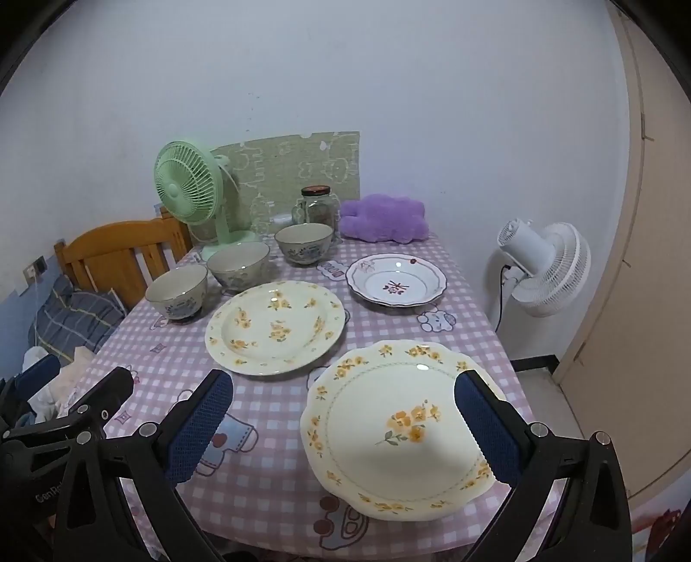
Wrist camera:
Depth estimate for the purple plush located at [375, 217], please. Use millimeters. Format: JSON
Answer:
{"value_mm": 636}
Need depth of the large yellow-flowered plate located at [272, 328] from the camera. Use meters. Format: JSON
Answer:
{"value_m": 0.396}
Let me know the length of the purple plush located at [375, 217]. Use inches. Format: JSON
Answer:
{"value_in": 8.5}
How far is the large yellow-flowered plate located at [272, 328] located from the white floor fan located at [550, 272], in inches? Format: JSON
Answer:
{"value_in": 26.3}
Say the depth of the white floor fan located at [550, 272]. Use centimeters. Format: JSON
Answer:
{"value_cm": 53.2}
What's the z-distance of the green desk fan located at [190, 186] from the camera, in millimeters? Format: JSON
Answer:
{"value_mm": 466}
